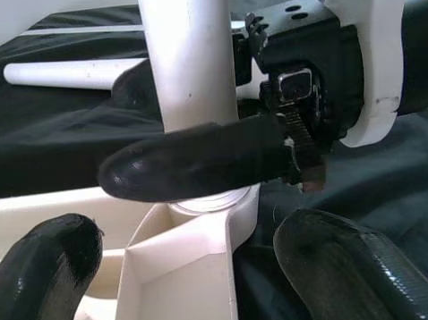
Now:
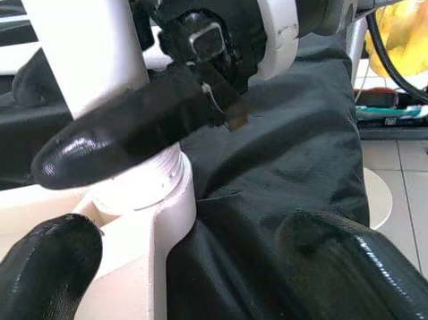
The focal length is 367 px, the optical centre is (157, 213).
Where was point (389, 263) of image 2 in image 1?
on the gripper
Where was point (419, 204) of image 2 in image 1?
out of view
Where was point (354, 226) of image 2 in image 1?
on the gripper
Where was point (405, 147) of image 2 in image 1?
out of view
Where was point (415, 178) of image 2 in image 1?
out of view
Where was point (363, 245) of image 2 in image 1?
on the gripper
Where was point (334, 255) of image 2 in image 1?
on the gripper
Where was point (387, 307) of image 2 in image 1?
on the gripper
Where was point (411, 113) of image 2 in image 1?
out of view
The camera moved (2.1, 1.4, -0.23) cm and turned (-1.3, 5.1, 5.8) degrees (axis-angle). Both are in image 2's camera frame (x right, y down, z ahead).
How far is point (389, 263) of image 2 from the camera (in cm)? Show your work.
Match in image 1: it moves with the camera, so can't triangulate
Depth ≈ 6.6 cm
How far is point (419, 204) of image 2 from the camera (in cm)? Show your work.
Match in image 1: out of view, so can't triangulate
Depth ≈ 83.0 cm
